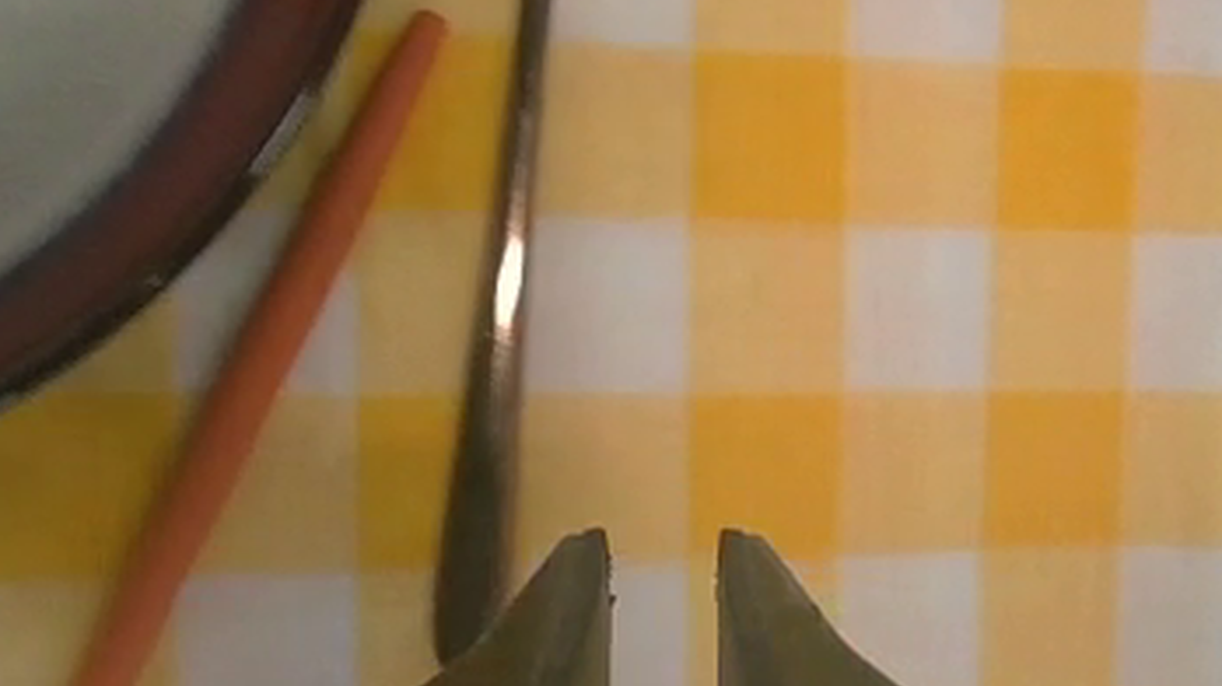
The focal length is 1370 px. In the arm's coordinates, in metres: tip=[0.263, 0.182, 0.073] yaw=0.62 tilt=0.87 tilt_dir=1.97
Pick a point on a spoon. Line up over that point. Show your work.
Spoon: pixel (477, 498)
Spot straight below the gripper: (566, 500)
Offset right in the picture ≈ -0.013 m
Offset up in the picture ≈ 0.001 m
Picture right, in the arm's axes = (cos(yaw), sin(yaw)) = (cos(0.62), sin(0.62)) = (0.814, 0.581)
Picture up, in the arm's axes = (-sin(yaw), cos(yaw)) = (-0.581, 0.814)
Move = offset right · picture right + offset up · picture up = -0.013 · (0.814, 0.581) + 0.001 · (-0.581, 0.814) = (-0.011, -0.007) m
New position = tip + move = (0.263, 0.182) + (-0.011, -0.007) = (0.252, 0.175) m
Distance to move = √((-0.011)² + (-0.007)²) = 0.013 m
Lined up to begin with (within 0.02 m)? 0.013 < 0.02, so yes
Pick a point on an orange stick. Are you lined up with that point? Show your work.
Orange stick: pixel (316, 253)
Spot straight below the gripper: (566, 500)
Offset right in the picture ≈ -0.035 m
Offset up in the picture ≈ 0.036 m
Picture right, in the arm's axes = (cos(yaw), sin(yaw)) = (cos(0.62), sin(0.62)) = (0.814, 0.581)
Picture up, in the arm's axes = (-sin(yaw), cos(yaw)) = (-0.581, 0.814)
Move = offset right · picture right + offset up · picture up = -0.035 · (0.814, 0.581) + 0.036 · (-0.581, 0.814) = (-0.049, 0.009) m
New position = tip + move = (0.263, 0.182) + (-0.049, 0.009) = (0.214, 0.191) m
Distance to move = √((-0.049)² + 0.009²) = 0.050 m
Lined up (within 0.02 m)? 0.050 ≥ 0.02, so no
